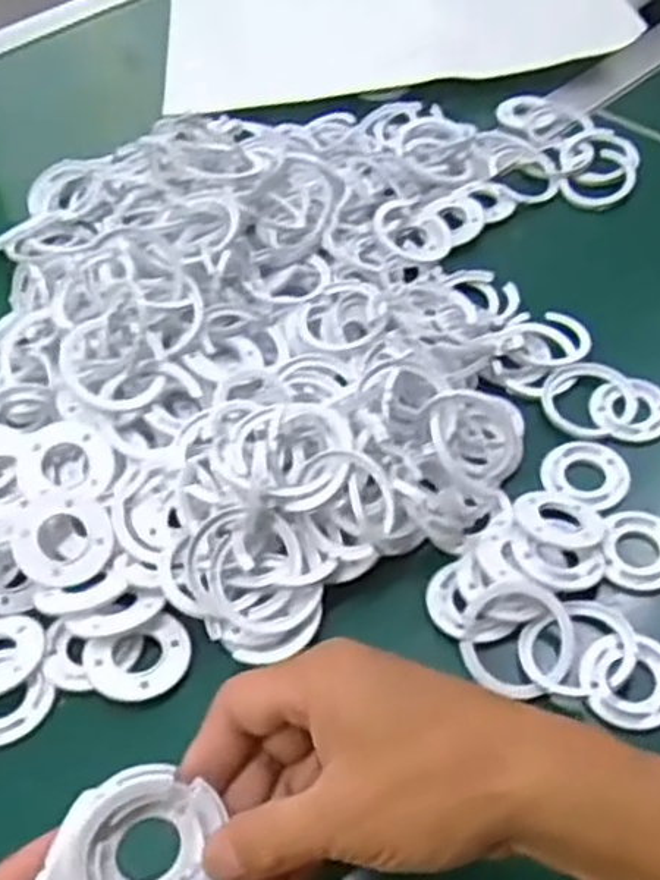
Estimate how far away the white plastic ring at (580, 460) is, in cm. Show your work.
Edge pixels: (545, 456), (628, 490)
Real span ≈ 4.6 cm
Apparent span = sqrt((628 - 545)^2 + (490 - 456)^2) = 90 px
Focal length ≈ 940 px
Distance from the camera = focal length * real span / apparent span = 940 * 4.6 / 90 = 48.0 cm
